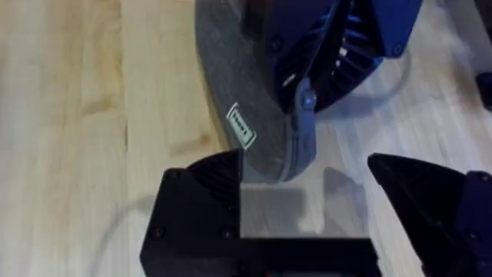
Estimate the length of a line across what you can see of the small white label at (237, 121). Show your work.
Actual size: about 3.9 cm
Endpoints: (230, 108), (251, 144)
Size in the image = sqrt((251 - 230)^2 + (144 - 108)^2) = 42 px
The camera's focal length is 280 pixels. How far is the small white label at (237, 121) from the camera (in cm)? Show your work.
Distance from the camera = focal length * actual size / size in the image = 280 * 3.9 / 42 = 26.0 cm
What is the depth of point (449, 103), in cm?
32.7
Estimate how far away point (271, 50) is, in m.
0.14
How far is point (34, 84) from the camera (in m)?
0.32
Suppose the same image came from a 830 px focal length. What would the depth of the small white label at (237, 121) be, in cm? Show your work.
Distance from the camera = focal length * actual size / size in the image = 830 * 3.9 / 42 = 77.1 cm
